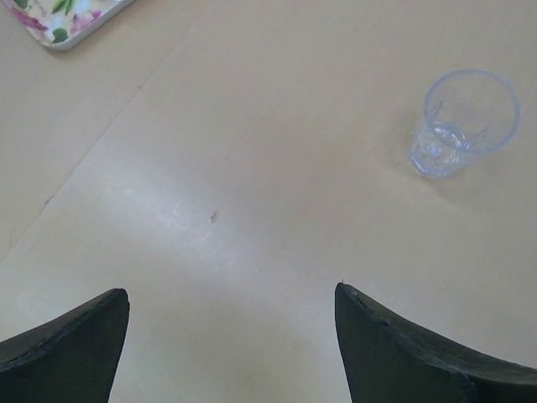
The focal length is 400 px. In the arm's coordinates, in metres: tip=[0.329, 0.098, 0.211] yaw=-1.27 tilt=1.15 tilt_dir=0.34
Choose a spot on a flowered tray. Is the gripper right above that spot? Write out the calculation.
Flowered tray: pixel (57, 22)
Spot straight below the gripper: (258, 329)
Offset right in the picture: about -0.200 m
Offset up in the picture: about 0.309 m
Picture right, in the arm's axes = (cos(yaw), sin(yaw)) = (cos(-1.27), sin(-1.27)) = (0.296, -0.955)
Picture up, in the arm's axes = (-sin(yaw), cos(yaw)) = (0.955, 0.296)
Move = offset right * picture right + offset up * picture up = -0.200 * (0.296, -0.955) + 0.309 * (0.955, 0.296) = (0.236, 0.282) m
New position = tip + move = (0.329, 0.098) + (0.236, 0.282) = (0.565, 0.380) m
Length of the move = sqrt(0.236^2 + 0.282^2) = 0.368 m
Lined up (within 0.02 m)? 0.368 >= 0.02, so no
